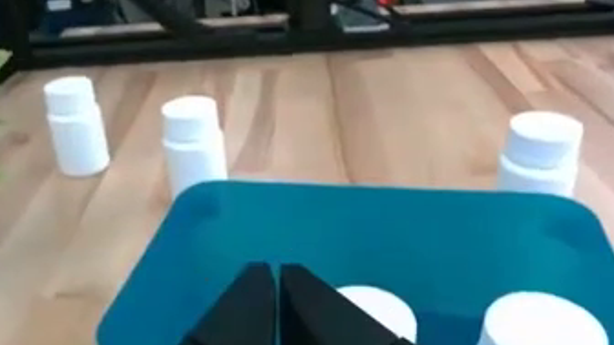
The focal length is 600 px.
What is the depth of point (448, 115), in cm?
50.5
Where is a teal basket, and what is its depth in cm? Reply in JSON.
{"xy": [455, 249], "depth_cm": 28.3}
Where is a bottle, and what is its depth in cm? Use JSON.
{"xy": [70, 95], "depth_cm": 43.7}
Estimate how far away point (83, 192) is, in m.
0.446
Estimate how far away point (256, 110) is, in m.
0.551
